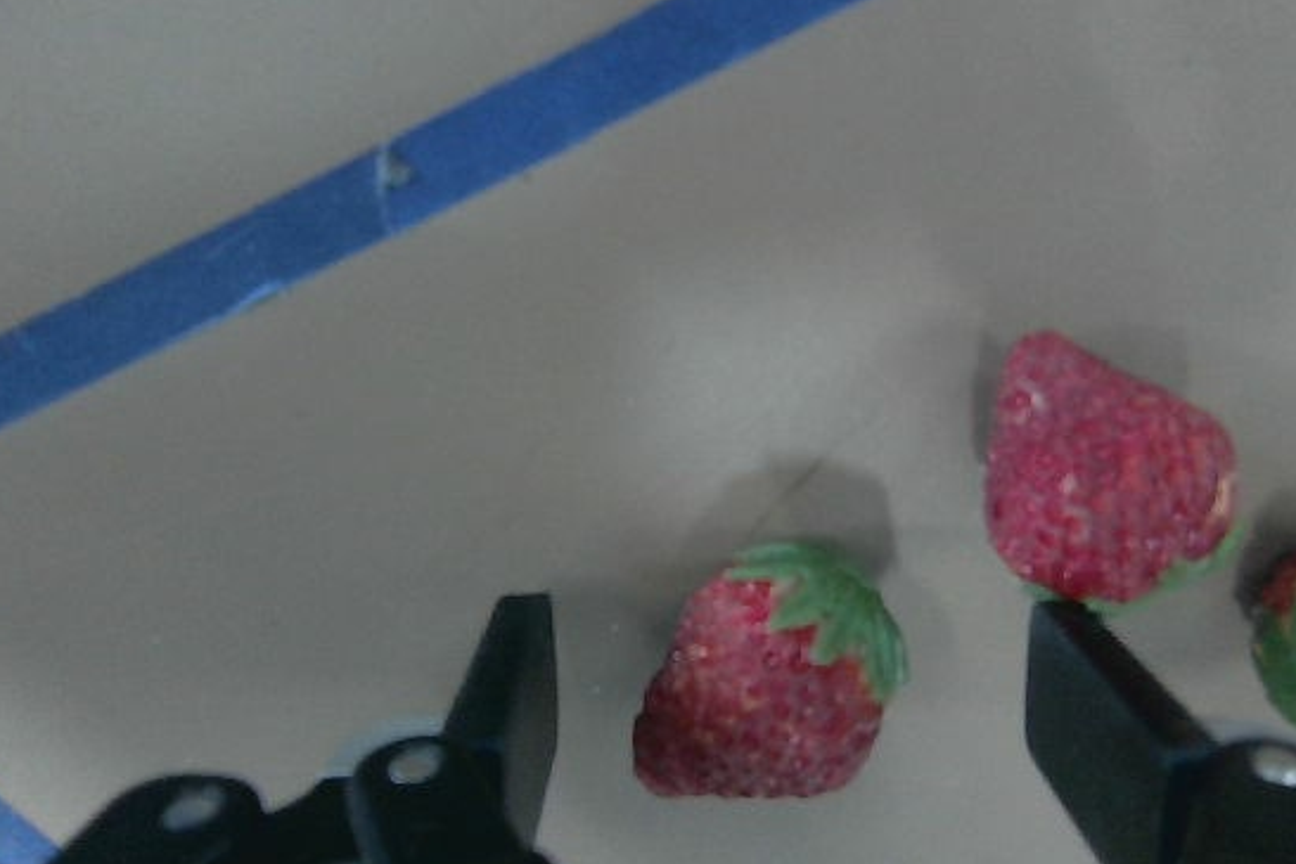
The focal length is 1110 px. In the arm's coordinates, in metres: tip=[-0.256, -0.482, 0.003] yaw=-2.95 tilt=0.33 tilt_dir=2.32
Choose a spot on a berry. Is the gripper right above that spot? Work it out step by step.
Berry: pixel (766, 699)
Spot straight below the gripper: (792, 644)
Error right in the image ≈ -0.008 m
Error up in the image ≈ 0.009 m (as if seen from straight overhead; perspective puts the point's pixel below the landing spot)
Image right, in the arm's axes = (cos(yaw), sin(yaw)) = (cos(-2.95), sin(-2.95)) = (-0.982, -0.190)
Image up, in the arm's axes = (-sin(yaw), cos(yaw)) = (0.190, -0.982)
Move = error right · image right + error up · image up = -0.008 · (-0.982, -0.190) + 0.009 · (0.190, -0.982) = (0.010, -0.007) m
New position = tip + move = (-0.256, -0.482) + (0.010, -0.007) = (-0.246, -0.489) m
Distance to move = √(0.010² + (-0.007)²) = 0.012 m
Lined up (within 0.02 m)? 0.012 < 0.02, so yes
